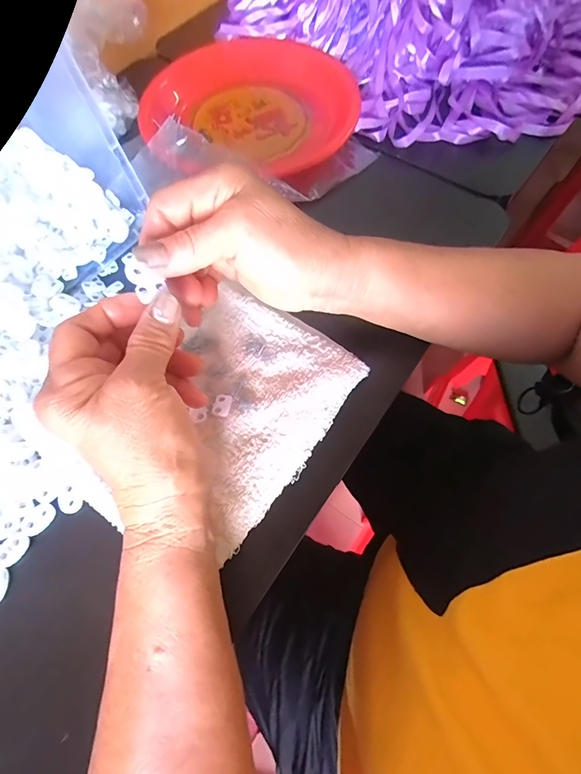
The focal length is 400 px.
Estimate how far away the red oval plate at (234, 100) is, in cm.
44.0
